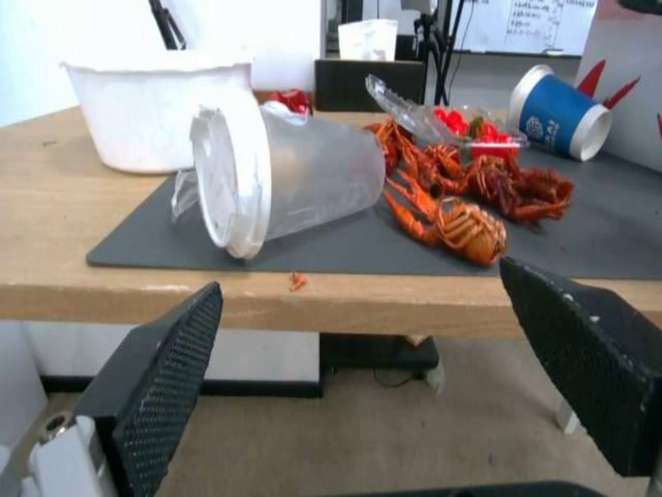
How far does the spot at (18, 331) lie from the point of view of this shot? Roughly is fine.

Around 110 cm

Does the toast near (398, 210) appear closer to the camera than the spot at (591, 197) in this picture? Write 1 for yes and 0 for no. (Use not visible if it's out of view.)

not visible

